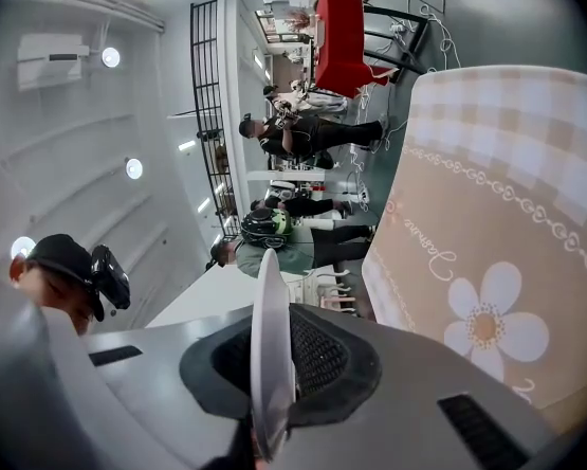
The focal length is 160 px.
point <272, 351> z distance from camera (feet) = 0.3
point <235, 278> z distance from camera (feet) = 9.6
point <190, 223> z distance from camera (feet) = 17.8
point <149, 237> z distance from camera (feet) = 13.2
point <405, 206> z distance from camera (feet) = 1.1
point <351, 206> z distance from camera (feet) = 8.0
